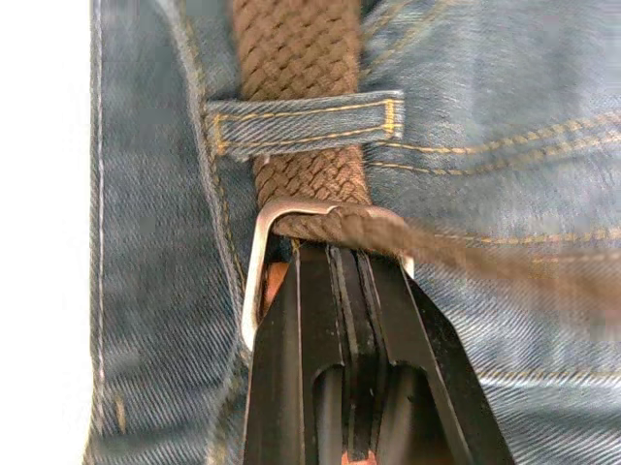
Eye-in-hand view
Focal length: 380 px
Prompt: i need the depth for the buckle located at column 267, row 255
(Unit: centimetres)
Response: Close to 9.7 cm.

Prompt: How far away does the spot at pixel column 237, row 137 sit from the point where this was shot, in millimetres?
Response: Close to 102 mm.

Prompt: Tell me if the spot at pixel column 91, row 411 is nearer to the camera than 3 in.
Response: No.

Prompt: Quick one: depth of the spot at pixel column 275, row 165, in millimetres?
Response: It's about 103 mm away.

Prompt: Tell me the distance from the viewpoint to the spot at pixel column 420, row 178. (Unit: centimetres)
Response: 11.2 cm.

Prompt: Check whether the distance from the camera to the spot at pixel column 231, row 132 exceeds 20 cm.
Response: No.

